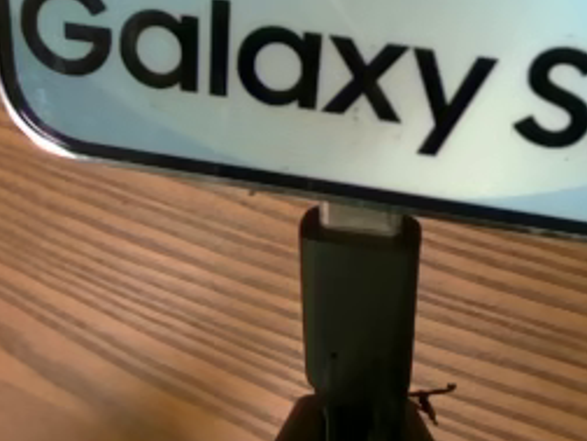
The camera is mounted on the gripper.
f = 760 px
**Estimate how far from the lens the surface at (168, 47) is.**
Around 6.4 cm

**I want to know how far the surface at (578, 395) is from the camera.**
Around 23.8 cm

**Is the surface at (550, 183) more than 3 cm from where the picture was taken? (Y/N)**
Y

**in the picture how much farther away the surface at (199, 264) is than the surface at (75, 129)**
Around 23.2 cm

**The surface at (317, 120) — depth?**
Around 6.3 cm

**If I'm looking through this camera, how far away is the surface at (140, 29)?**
Around 6.4 cm

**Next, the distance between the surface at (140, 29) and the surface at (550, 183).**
Around 3.7 cm

